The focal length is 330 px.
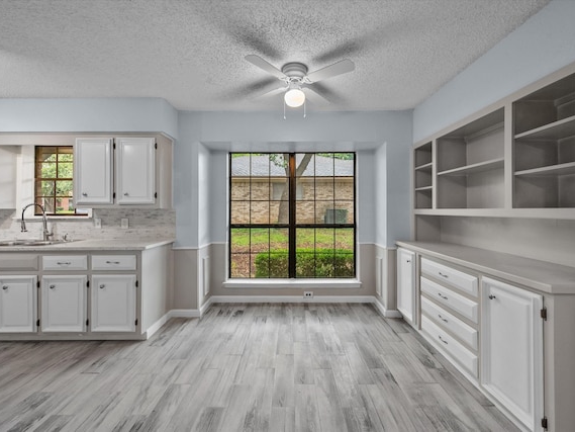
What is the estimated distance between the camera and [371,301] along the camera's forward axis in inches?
178

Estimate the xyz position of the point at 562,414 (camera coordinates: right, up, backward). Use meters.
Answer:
(1.38, -1.00, -1.62)

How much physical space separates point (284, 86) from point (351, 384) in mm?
2630

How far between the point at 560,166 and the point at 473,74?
1.30 metres

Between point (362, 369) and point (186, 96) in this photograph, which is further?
point (186, 96)

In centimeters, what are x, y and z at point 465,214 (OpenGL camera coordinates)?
(155, 1, -282)

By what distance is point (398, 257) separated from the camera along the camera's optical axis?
387 centimetres

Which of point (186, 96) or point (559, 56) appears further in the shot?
point (186, 96)

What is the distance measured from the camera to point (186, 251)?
159 inches

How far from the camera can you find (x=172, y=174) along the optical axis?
159 inches

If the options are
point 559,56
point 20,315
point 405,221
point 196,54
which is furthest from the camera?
point 405,221

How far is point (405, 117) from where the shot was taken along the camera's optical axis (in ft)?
13.2

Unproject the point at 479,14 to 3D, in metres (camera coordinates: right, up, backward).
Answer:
(1.22, 1.27, -2.05)

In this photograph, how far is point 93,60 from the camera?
8.98 feet

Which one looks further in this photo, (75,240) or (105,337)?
(75,240)

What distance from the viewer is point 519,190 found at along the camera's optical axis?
2.20 m

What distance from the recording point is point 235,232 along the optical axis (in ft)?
15.8

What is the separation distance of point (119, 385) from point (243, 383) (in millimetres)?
914

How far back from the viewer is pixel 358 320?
3852 mm

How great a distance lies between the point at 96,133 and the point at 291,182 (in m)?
2.47

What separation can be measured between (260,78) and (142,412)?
280 cm

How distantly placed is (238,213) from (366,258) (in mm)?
1936

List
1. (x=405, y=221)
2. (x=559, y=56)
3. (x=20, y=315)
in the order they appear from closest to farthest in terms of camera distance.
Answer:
(x=559, y=56) < (x=20, y=315) < (x=405, y=221)
